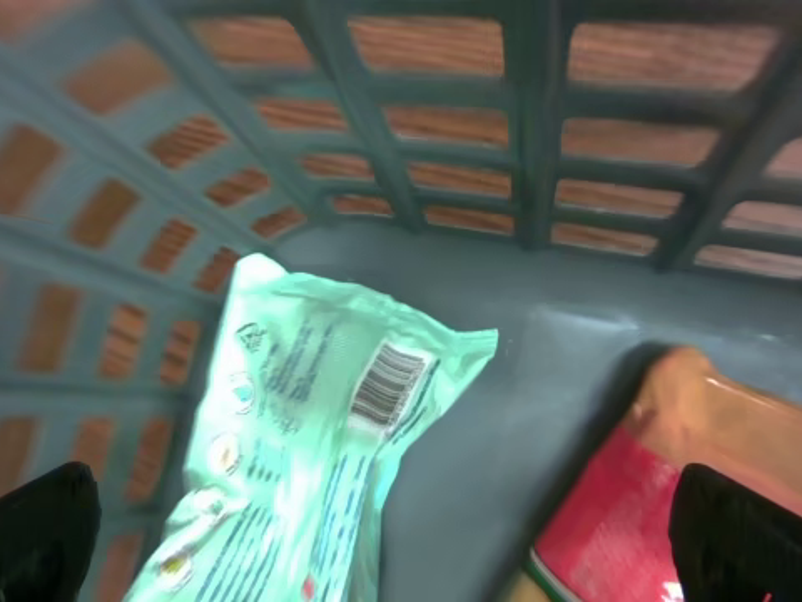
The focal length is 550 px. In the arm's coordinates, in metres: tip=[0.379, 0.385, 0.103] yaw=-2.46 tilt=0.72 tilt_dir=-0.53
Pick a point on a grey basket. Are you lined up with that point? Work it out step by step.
Grey basket: pixel (9, 266)
Spot straight below the gripper: (445, 463)
Gap right in the picture ≈ -0.080 m
Gap up in the picture ≈ 0.044 m
Picture right, in the arm's axes = (cos(yaw), sin(yaw)) = (cos(-2.46), sin(-2.46)) = (-0.777, -0.630)
Picture up, in the arm's axes = (-sin(yaw), cos(yaw)) = (0.630, -0.777)
Move = gap right × picture right + gap up × picture up = -0.080 × (-0.777, -0.630) + 0.044 × (0.630, -0.777) = (0.090, 0.016) m
Target = tip + move = (0.379, 0.385) + (0.090, 0.016) = (0.469, 0.401) m
Length of the move = √(0.090² + 0.016²) = 0.091 m
Lined up (within 0.02 m)? 0.091 ≥ 0.02, so no
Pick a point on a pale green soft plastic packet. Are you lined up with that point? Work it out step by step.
Pale green soft plastic packet: pixel (343, 368)
Spot straight below the gripper: (445, 463)
Gap right in the picture ≈ -0.023 m
Gap up in the picture ≈ 0.027 m
Picture right, in the arm's axes = (cos(yaw), sin(yaw)) = (cos(-2.46), sin(-2.46)) = (-0.777, -0.630)
Picture up, in the arm's axes = (-sin(yaw), cos(yaw)) = (0.630, -0.777)
Move = gap right × picture right + gap up × picture up = -0.023 × (-0.777, -0.630) + 0.027 × (0.630, -0.777) = (0.035, -0.006) m
Target = tip + move = (0.379, 0.385) + (0.035, -0.006) = (0.414, 0.379) m
Length of the move = √(0.035² + (-0.006)²) = 0.036 m
Lined up (within 0.02 m)? 0.036 ≥ 0.02, so no
